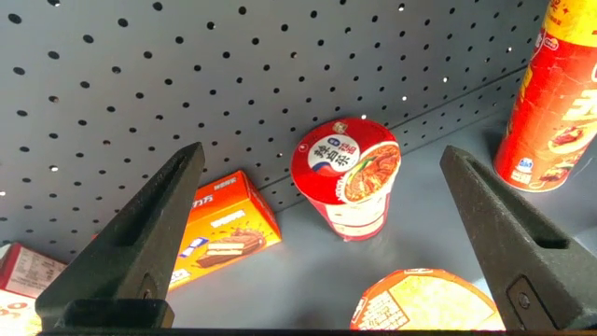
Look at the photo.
Input: Is the distance from the camera to point (x=544, y=99) greater than the distance to point (x=218, y=245)? (yes/no)
Output: No.
Input: Is the distance from the camera to point (x=504, y=163) greater than the distance to point (x=367, y=204)? (yes/no)
Output: Yes.
Input: Is the distance from the camera to point (x=158, y=101) greater than the distance to point (x=370, y=230)? (yes/no)
Output: No.
Input: How far off is point (x=97, y=27) from whoever took this picture? I need it in m. Round it. Number only.
Output: 0.19
Input: What is the true 3D distance from point (x=158, y=101) to point (x=370, y=230)? I need it in m. Round it. Number only.
Output: 0.24
